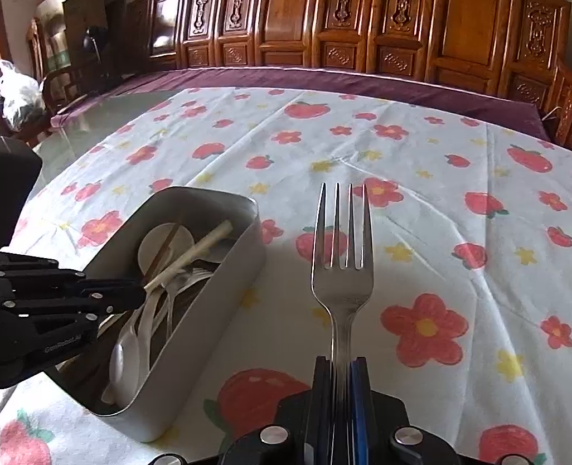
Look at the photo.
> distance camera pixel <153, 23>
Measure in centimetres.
Depth: 151.7 cm.
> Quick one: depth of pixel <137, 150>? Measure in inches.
I'd say 21.7 in.
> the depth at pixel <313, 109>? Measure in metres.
It's about 0.589 m away.
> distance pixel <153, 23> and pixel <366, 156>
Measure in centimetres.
Estimated: 172.9 cm.
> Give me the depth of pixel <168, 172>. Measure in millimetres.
Approximately 467 mm.
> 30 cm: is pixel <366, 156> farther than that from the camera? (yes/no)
yes
